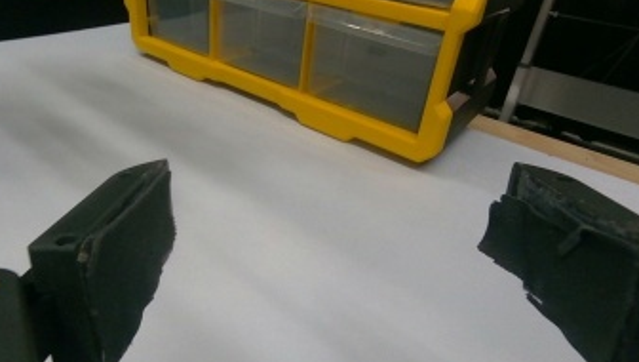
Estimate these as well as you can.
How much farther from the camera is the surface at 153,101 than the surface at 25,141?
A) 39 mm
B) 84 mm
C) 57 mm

B

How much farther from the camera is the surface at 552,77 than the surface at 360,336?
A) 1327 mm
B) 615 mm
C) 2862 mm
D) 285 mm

A

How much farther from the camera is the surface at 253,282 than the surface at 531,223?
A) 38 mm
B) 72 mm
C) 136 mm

C

